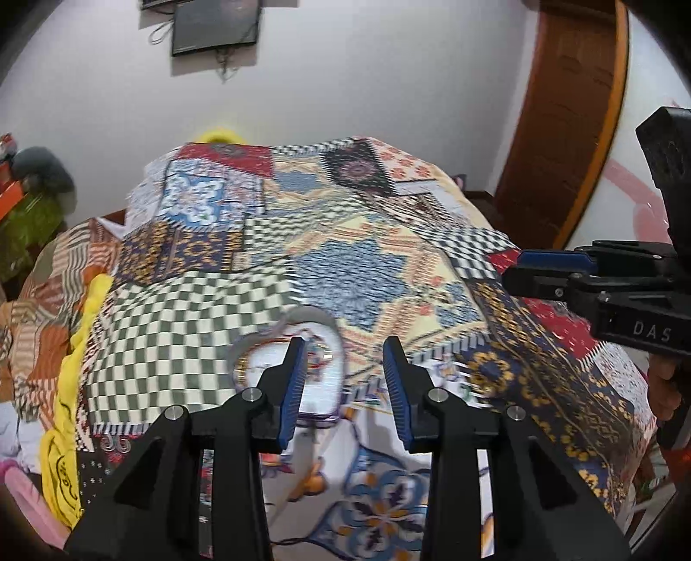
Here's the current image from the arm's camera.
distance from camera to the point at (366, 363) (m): 0.226
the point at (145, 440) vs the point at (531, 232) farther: point at (531, 232)
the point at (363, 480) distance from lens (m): 0.142
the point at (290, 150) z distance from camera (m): 0.699
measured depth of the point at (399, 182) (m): 0.631
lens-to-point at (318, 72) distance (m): 1.023
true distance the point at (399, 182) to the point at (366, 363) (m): 0.527
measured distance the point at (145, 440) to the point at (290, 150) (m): 0.780
